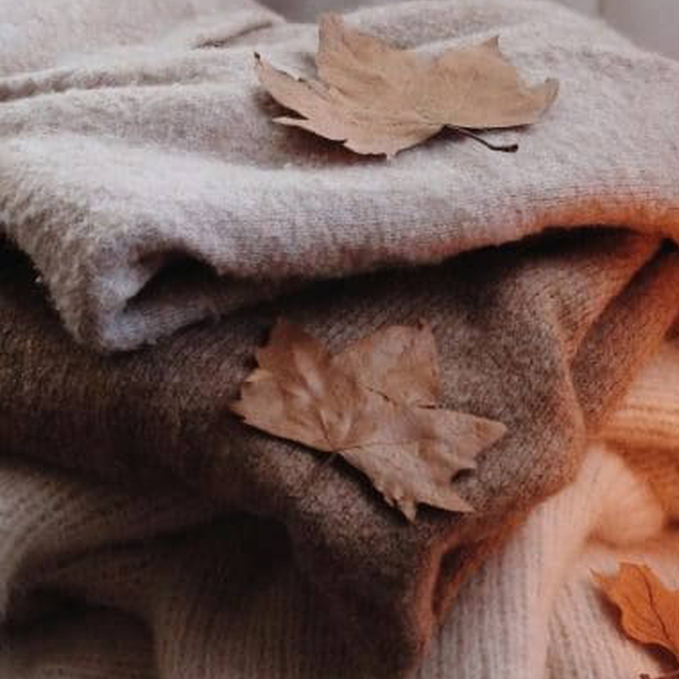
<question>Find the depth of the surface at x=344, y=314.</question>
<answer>94.2 cm</answer>
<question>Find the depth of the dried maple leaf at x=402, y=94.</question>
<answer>100.0 cm</answer>
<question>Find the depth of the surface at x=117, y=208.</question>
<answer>89.2 cm</answer>
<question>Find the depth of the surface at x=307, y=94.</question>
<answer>98.9 cm</answer>
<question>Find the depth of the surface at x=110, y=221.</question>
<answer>88.8 cm</answer>
